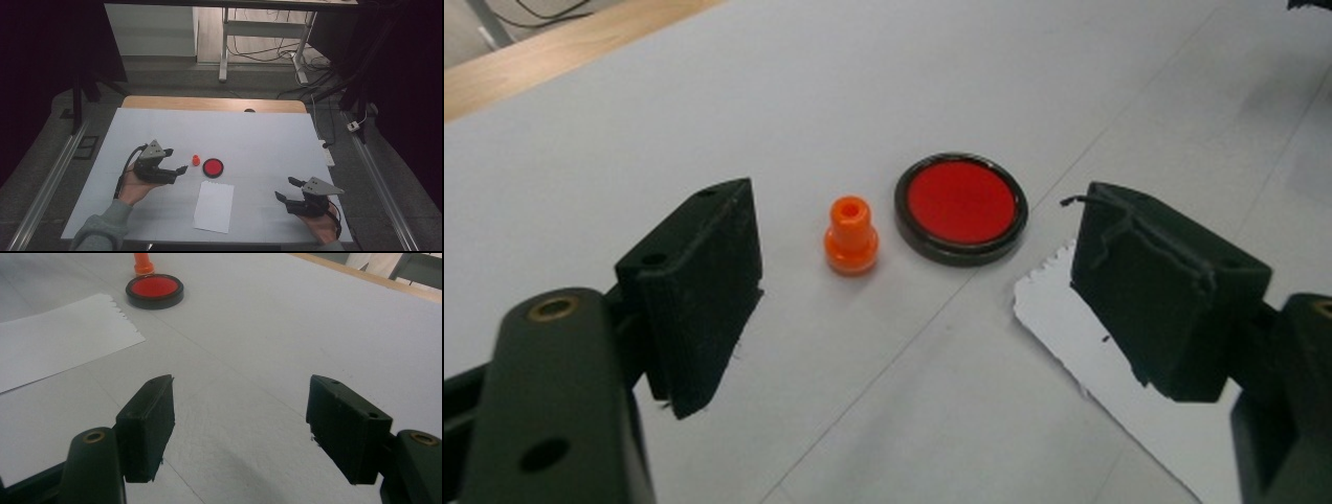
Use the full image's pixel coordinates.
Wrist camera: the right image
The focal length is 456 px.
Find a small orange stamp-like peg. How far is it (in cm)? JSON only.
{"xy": [851, 235], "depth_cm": 20.0}
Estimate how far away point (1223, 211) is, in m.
0.253
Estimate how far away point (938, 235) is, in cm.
22.1
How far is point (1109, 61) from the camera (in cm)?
33.3
